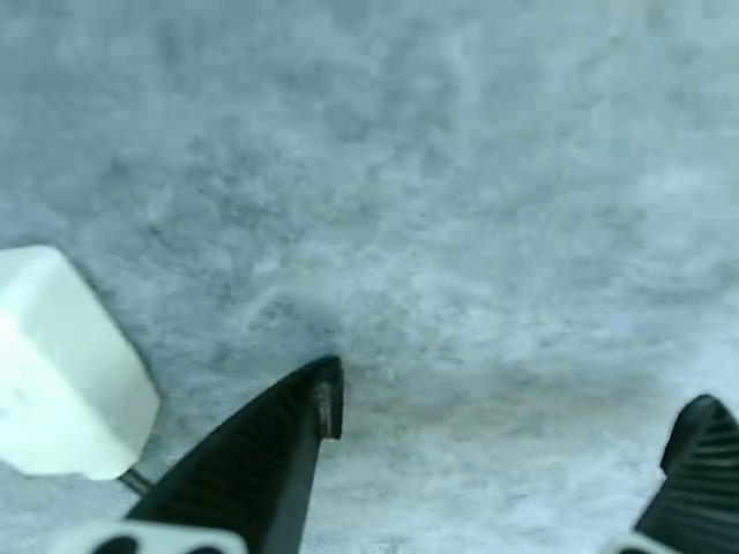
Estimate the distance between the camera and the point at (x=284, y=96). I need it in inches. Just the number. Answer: 3.0
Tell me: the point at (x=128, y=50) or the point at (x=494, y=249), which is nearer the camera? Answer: point at (x=128, y=50)
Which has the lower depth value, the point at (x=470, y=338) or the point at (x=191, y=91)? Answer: point at (x=191, y=91)
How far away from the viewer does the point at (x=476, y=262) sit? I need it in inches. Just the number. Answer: 3.9
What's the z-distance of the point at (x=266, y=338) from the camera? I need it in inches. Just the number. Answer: 4.4
